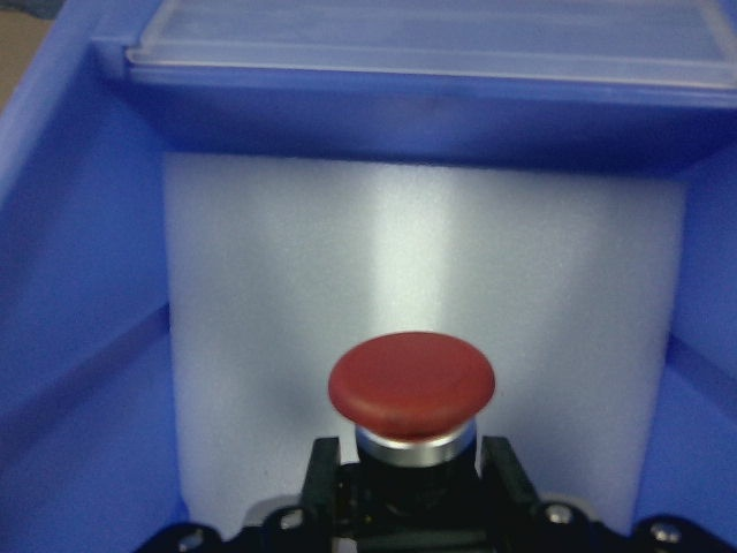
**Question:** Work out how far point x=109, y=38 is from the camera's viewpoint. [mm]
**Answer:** About 135 millimetres.

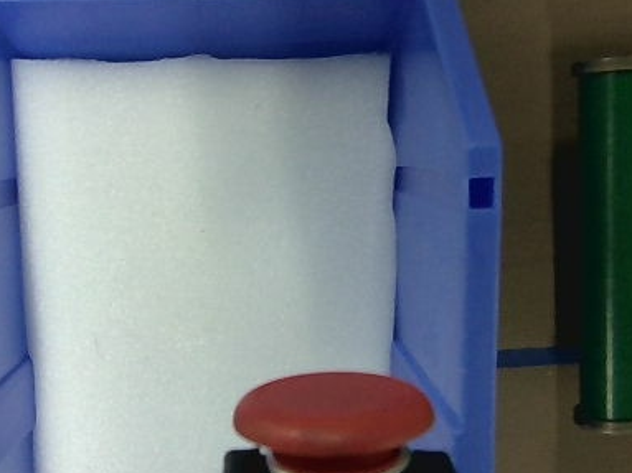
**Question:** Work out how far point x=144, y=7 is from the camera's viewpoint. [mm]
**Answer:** About 308 millimetres.

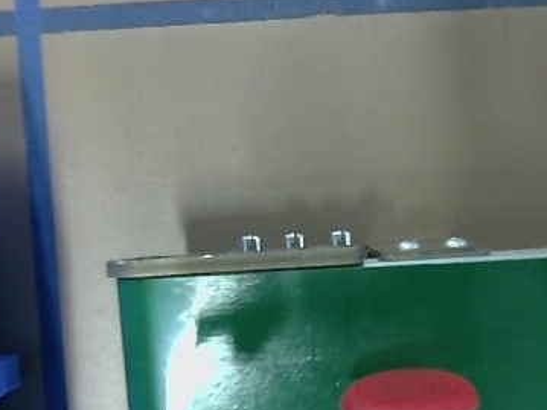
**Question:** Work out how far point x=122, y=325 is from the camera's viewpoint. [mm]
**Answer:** About 223 millimetres.

